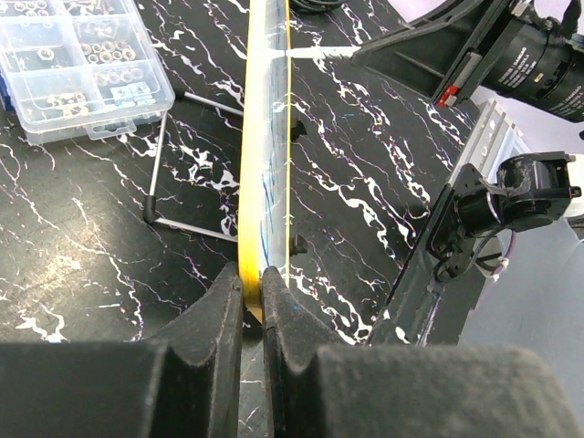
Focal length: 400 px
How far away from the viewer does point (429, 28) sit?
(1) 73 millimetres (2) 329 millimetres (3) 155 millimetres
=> 2
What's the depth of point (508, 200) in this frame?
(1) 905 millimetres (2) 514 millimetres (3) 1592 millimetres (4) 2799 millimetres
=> 2
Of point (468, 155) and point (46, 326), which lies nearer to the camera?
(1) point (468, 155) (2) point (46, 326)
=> 2
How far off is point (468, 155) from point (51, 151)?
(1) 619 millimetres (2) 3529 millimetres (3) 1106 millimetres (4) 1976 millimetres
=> 1
